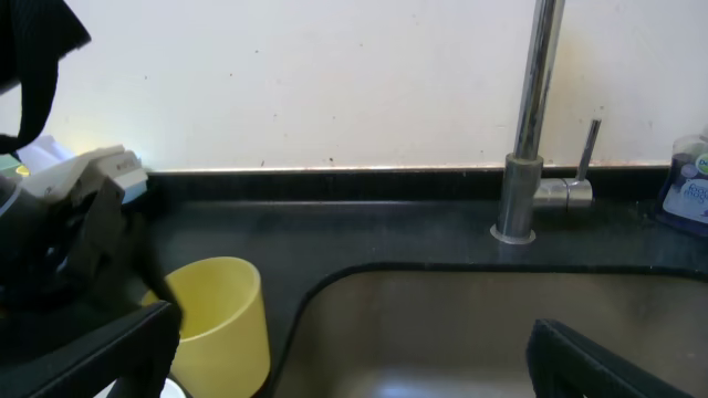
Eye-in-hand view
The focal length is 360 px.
Query: What's the depth to the spot at (444, 82), in inches? Tell me briefly.
Result: Around 17.6 inches.
Query: depth from camera for the spot at (111, 276)
(in inches) Tell me briefly.
Result: That's 7.2 inches.
Query: camera to the spot at (214, 210) distance pls
(in inches) Tell me briefly.
Result: Looks like 20.1 inches.
Query: Compute the norm of the vector from the spot at (214, 210) to the spot at (153, 171). (in inches) Tell me briefly.
Result: About 4.7 inches apart.
Query: Checking: how far is the spot at (449, 202) from my camera right now, in inches? Tell me briefly.
Result: 19.0 inches, roughly.
Query: Check: the spot at (322, 87) nearer than 9 inches to camera? Yes or no?
Result: no
Query: distance camera the spot at (153, 171)
(in inches) Tell me briefly.
Result: Roughly 21.2 inches from the viewpoint.
Query: What's the range from the camera to the spot at (575, 121), in inches? Tell me briefly.
Result: Roughly 17.9 inches.
